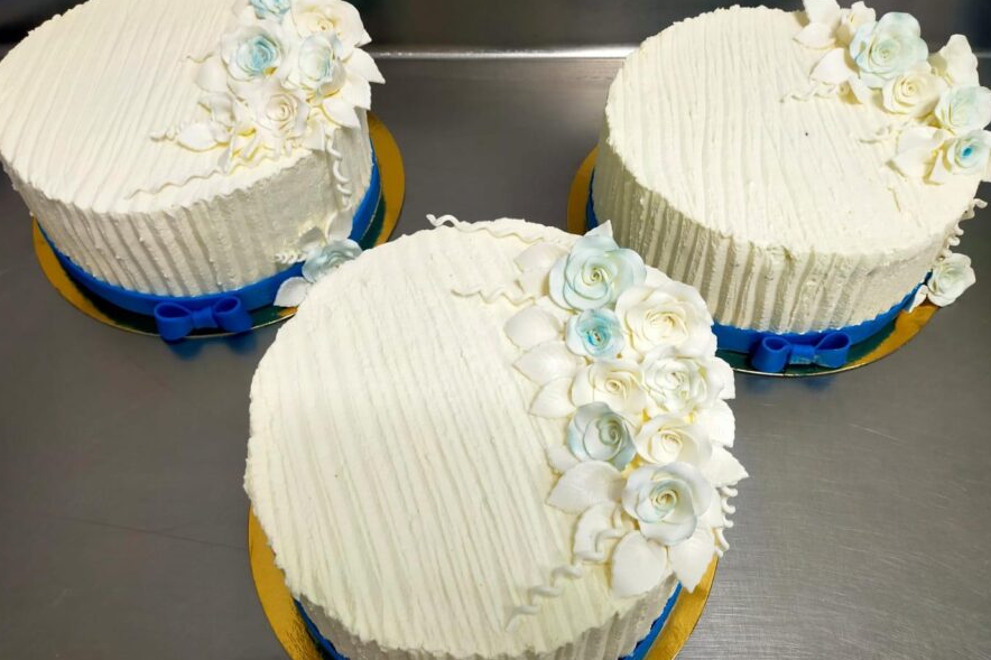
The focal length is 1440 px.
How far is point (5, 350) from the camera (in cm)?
97.6
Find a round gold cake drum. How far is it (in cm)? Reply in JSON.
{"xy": [267, 313], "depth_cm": 95.8}
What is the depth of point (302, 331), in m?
0.822
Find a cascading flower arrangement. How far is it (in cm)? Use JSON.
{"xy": [629, 412], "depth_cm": 77.4}
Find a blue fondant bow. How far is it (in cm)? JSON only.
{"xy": [800, 352], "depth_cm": 90.9}
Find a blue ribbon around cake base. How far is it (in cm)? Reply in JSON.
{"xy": [220, 303], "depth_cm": 93.2}
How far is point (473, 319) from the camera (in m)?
0.821
